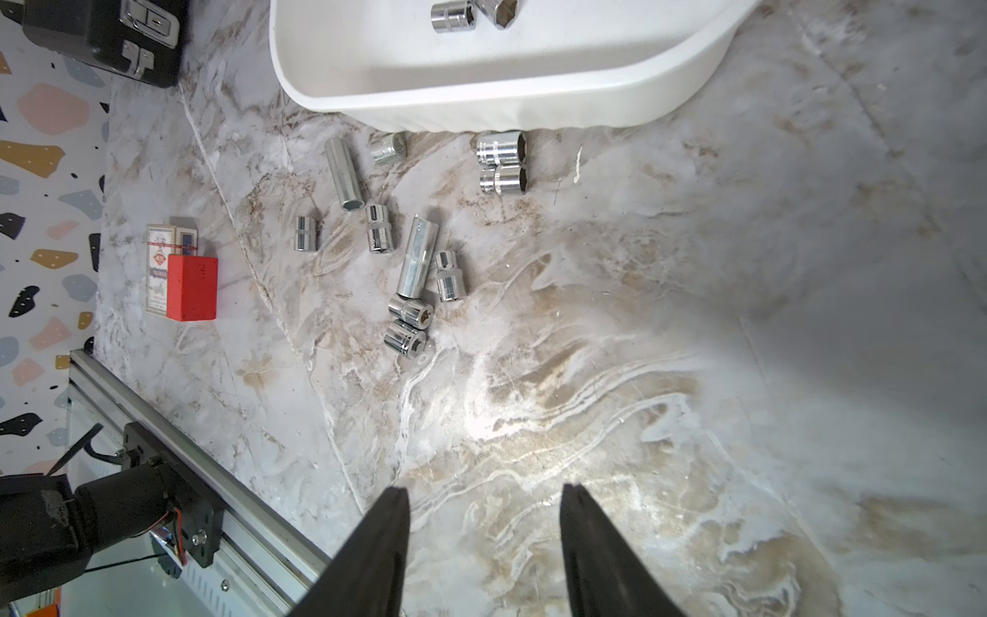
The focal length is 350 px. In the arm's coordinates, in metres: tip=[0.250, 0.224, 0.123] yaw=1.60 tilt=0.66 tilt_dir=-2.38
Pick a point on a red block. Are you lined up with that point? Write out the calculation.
Red block: pixel (190, 287)
Going straight down, the gripper lands at: (579, 406)
Error right in the image ≈ -0.361 m
Error up in the image ≈ 0.067 m
Image right, in the arm's axes = (cos(yaw), sin(yaw)) = (cos(1.60), sin(1.60)) = (-0.029, 1.000)
Image up, in the arm's axes = (-sin(yaw), cos(yaw)) = (-1.000, -0.029)
Move = error right × image right + error up × image up = -0.361 × (-0.029, 1.000) + 0.067 × (-1.000, -0.029) = (-0.057, -0.363) m
New position = tip + move = (0.250, 0.224) + (-0.057, -0.363) = (0.193, -0.139) m
Distance to move = √((-0.057)² + (-0.363)²) = 0.367 m
Lined up (within 0.02 m)? 0.367 ≥ 0.02, so no
